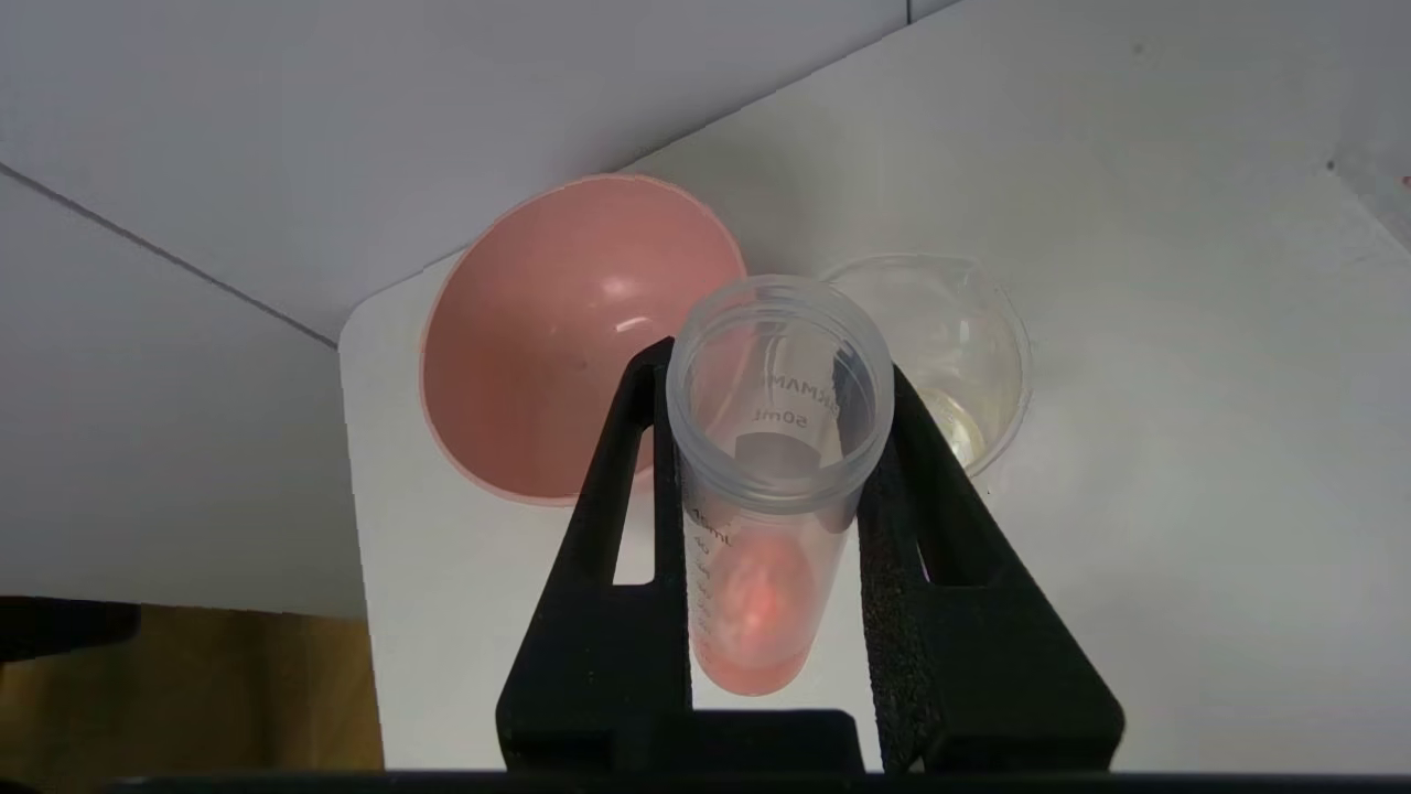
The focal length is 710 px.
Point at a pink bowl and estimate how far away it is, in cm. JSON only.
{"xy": [580, 279], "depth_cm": 36.5}
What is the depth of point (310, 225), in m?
0.382
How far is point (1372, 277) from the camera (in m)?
0.283
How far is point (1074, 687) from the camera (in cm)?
6.6
